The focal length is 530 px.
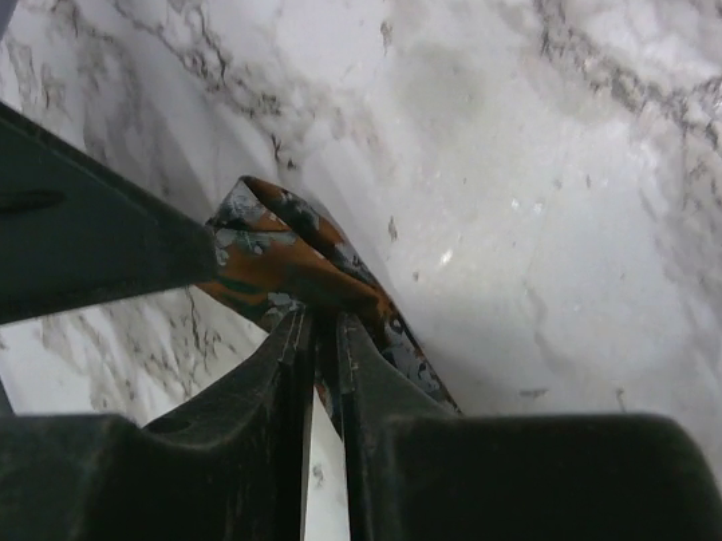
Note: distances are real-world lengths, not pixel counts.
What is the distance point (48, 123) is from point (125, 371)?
0.401 ft

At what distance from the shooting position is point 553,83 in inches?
4.80

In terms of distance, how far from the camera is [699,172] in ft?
0.357

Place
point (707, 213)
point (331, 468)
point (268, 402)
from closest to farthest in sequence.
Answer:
point (268, 402)
point (707, 213)
point (331, 468)

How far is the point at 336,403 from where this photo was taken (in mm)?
149

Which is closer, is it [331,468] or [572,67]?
[572,67]

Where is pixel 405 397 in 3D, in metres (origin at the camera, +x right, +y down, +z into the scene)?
(0.007, 0.020, 0.085)

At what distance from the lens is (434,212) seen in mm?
140

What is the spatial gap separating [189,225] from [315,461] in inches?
3.54

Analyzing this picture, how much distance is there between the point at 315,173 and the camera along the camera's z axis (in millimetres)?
159

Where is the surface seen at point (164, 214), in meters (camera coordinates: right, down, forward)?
(-0.044, -0.013, 0.116)

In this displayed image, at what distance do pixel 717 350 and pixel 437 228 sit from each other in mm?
67

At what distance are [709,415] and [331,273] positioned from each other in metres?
0.091

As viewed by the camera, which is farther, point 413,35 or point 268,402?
point 413,35

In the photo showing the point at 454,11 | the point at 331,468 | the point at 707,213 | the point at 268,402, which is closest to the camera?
the point at 268,402

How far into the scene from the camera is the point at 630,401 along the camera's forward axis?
0.391ft

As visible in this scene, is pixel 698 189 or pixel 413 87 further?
pixel 413 87

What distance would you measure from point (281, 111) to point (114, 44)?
9.7 cm

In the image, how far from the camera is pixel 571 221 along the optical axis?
12.3 centimetres

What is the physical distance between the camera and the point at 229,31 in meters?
0.173

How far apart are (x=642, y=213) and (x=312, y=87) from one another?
0.097 metres

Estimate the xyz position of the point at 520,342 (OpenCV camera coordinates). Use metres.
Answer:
(0.039, 0.018, 0.131)

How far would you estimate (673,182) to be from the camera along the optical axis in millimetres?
111
